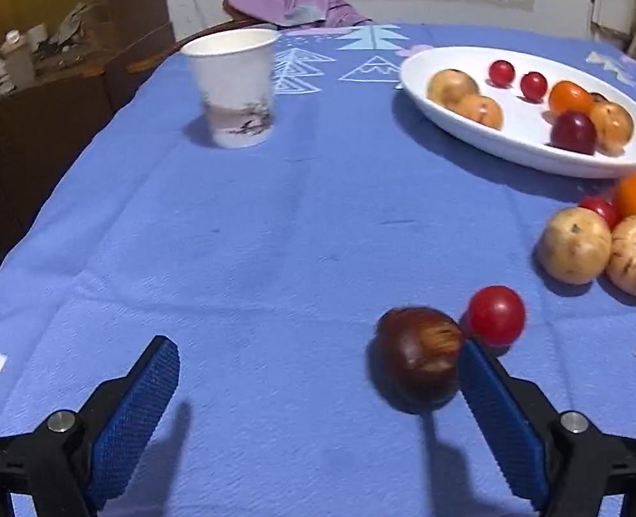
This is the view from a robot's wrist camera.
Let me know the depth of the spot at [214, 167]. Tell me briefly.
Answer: About 27.3 cm from the camera.
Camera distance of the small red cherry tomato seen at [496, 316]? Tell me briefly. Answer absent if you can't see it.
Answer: 15.0 cm from the camera.
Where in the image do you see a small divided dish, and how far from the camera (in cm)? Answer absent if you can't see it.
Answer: absent
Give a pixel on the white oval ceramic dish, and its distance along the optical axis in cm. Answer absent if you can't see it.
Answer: [450, 121], 24.8 cm
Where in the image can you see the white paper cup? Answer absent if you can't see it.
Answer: [234, 96]
